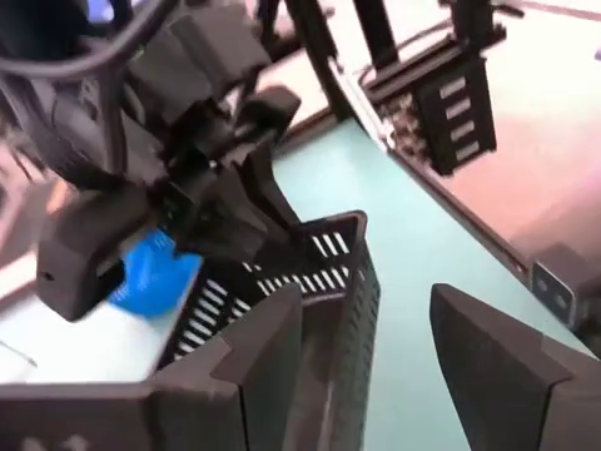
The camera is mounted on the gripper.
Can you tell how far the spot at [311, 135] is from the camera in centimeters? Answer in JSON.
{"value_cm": 64}

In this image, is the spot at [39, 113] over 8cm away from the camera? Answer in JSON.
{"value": true}

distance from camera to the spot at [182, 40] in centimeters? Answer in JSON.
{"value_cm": 18}

